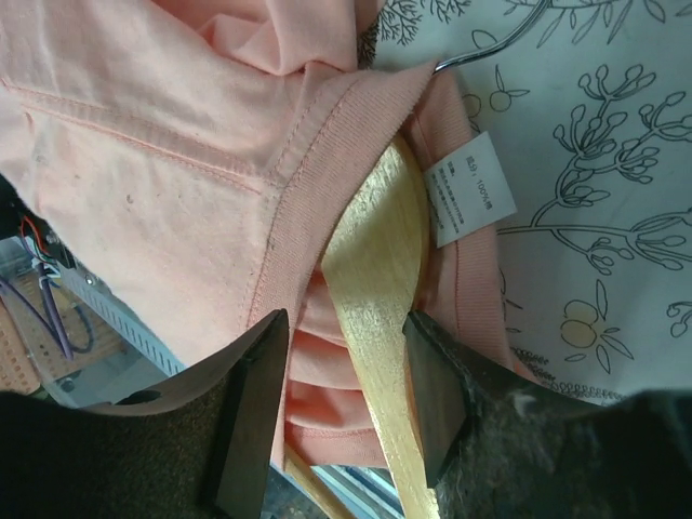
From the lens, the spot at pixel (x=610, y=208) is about 0.117 m away.
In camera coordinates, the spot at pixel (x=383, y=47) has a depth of 0.139 m.
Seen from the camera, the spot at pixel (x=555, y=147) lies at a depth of 0.120 m.
